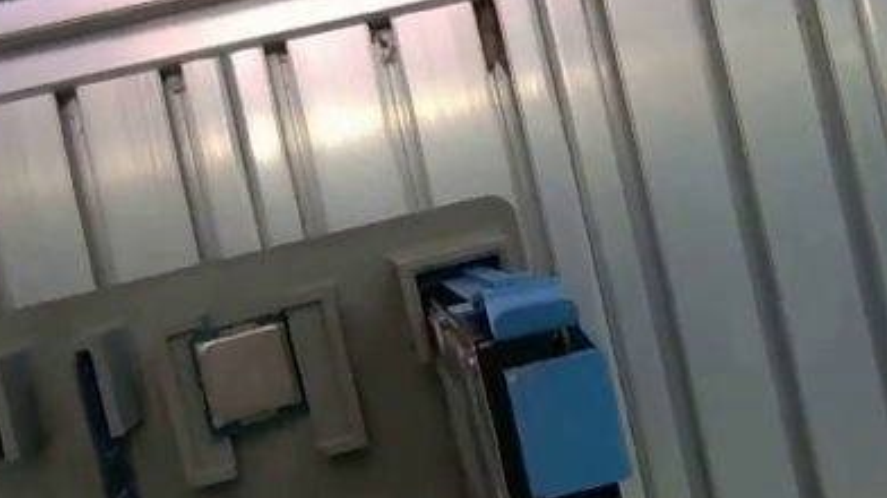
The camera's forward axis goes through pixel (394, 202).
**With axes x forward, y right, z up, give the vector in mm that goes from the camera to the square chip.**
314, -53, -59

